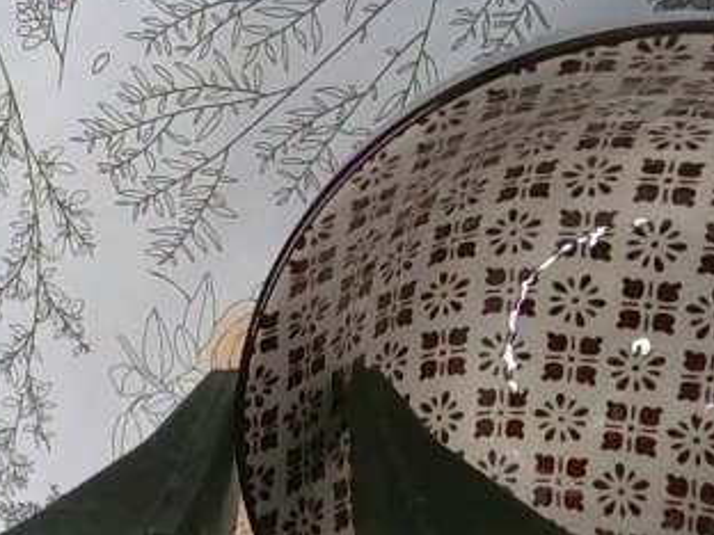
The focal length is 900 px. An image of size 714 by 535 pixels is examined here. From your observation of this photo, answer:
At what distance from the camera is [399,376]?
0.167m

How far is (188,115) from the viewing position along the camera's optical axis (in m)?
0.197

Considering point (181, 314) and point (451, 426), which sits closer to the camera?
point (451, 426)

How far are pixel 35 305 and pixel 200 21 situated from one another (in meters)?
0.084

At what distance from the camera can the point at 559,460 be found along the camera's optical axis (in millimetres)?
173

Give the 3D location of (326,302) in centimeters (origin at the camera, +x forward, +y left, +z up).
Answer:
(13.9, 0.5, -0.5)

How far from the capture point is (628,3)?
171mm

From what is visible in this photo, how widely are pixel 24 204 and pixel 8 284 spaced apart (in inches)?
0.87

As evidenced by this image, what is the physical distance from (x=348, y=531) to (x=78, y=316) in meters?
0.099

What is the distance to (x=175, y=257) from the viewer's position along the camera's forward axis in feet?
0.683

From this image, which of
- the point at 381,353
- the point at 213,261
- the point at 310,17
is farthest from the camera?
the point at 213,261

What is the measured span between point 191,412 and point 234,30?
0.100 m

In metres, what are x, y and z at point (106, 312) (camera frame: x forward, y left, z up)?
(0.217, 0.061, -0.011)

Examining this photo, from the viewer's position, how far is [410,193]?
0.454 ft

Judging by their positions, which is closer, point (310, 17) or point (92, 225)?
point (310, 17)

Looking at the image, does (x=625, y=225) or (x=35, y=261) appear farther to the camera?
(x=35, y=261)

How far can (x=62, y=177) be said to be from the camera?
20.8 centimetres

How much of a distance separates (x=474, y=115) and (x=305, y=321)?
40mm

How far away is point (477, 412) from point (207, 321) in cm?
7.1

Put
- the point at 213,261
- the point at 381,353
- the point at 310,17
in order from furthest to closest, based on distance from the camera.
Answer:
the point at 213,261
the point at 310,17
the point at 381,353

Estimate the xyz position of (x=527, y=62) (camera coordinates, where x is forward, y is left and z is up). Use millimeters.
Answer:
(112, -21, 25)

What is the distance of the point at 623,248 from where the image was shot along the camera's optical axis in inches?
6.51

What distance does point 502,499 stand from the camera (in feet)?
0.298
